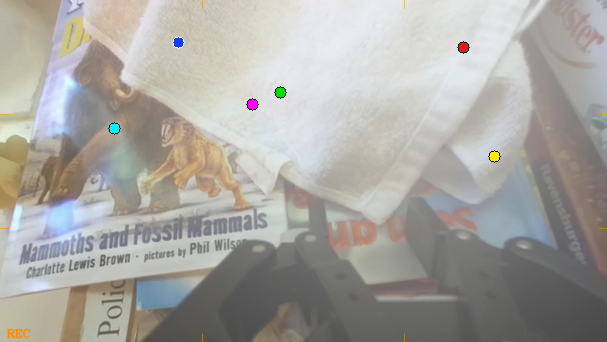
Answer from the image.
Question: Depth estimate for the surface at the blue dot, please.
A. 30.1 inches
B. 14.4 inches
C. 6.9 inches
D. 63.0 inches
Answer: C. 6.9 inches

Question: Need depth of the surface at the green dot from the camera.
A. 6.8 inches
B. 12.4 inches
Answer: A. 6.8 inches

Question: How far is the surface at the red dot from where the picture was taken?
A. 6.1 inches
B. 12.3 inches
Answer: A. 6.1 inches

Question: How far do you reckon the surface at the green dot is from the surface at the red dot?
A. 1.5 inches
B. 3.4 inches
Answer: B. 3.4 inches

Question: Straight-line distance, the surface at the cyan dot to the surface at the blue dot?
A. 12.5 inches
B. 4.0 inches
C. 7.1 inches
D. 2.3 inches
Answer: D. 2.3 inches

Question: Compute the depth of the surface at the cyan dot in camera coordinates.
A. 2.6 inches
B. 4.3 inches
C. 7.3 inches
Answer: C. 7.3 inches

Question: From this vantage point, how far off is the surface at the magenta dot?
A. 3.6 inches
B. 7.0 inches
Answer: B. 7.0 inches

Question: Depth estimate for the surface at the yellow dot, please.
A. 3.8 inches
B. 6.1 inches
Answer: B. 6.1 inches

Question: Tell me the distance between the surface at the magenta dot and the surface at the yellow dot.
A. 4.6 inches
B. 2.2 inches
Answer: A. 4.6 inches

